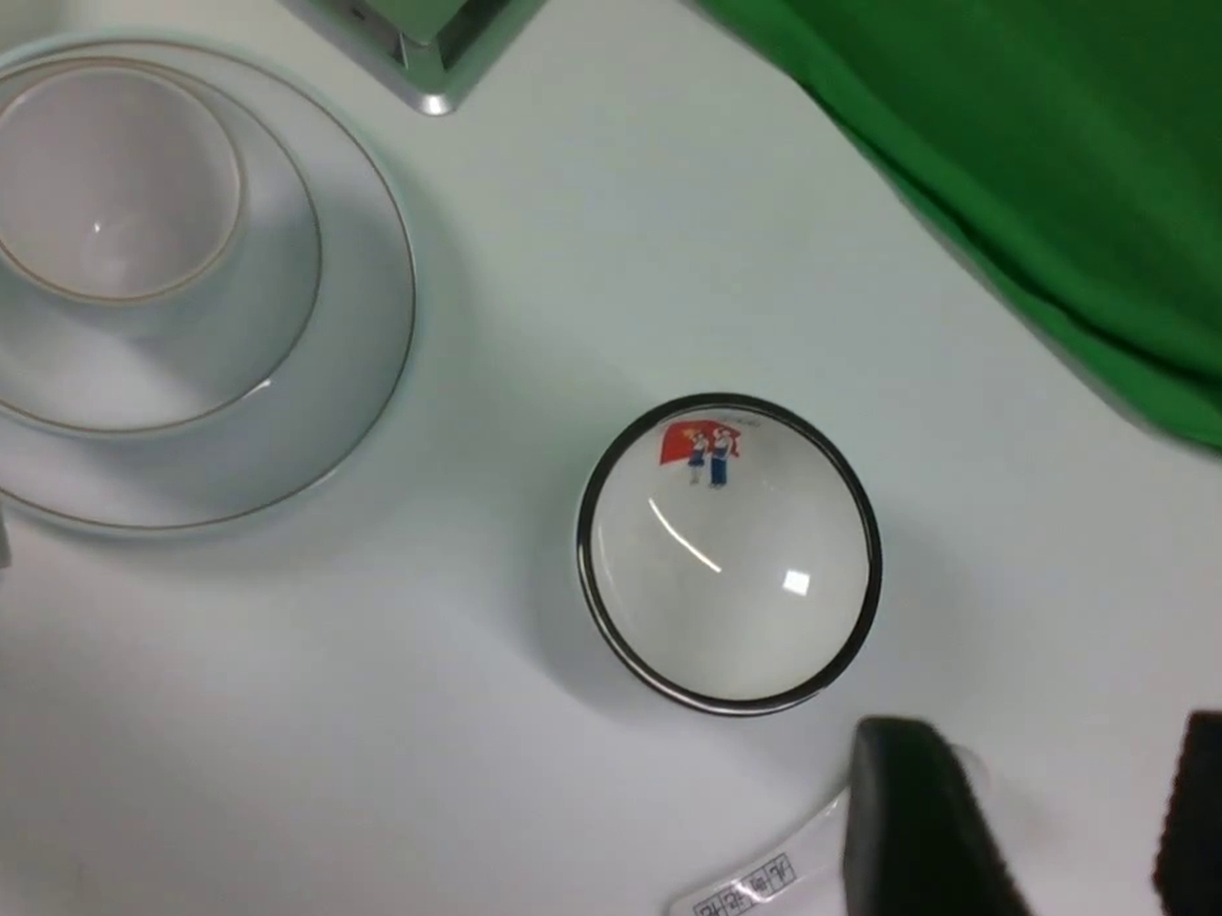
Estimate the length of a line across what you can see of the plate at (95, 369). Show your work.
True size ≈ 13.2 cm
Edges: (1, 72), (224, 407)
Apparent size = √((224 − 1)² + (407 − 72)²) = 402 px
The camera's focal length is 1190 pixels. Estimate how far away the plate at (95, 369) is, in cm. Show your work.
Depth = focal length × true size / apparent size = 1190 × 13.2 / 402 = 39.1 cm
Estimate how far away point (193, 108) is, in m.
0.398
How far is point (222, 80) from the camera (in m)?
0.427
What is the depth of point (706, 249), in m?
0.493
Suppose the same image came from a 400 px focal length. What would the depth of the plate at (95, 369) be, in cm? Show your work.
Depth = focal length × true size / apparent size = 400 × 13.2 / 402 = 13.1 cm
